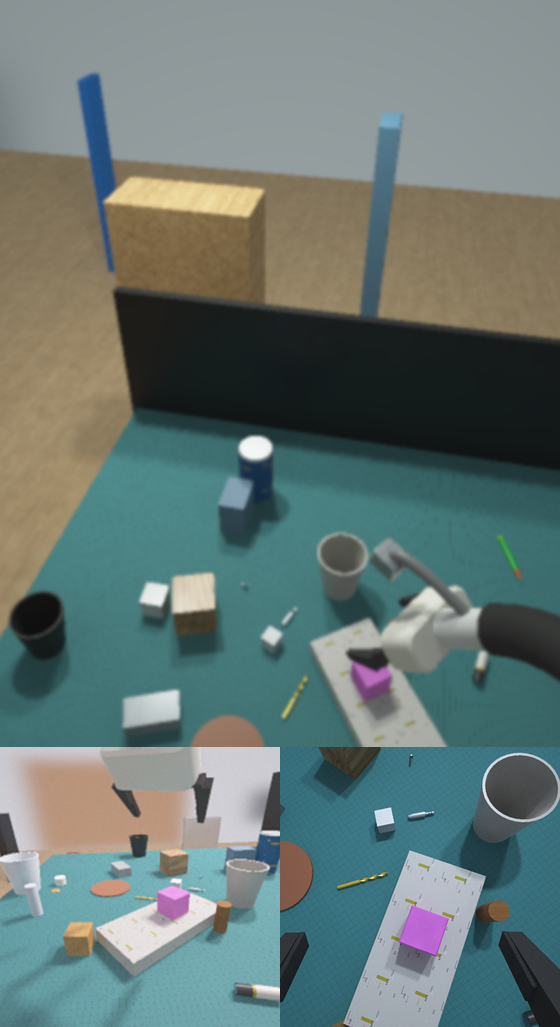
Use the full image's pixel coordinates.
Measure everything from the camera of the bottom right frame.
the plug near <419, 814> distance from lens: 33.1 cm
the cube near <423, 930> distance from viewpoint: 24.3 cm
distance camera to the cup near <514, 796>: 31.0 cm
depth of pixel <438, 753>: 35.8 cm
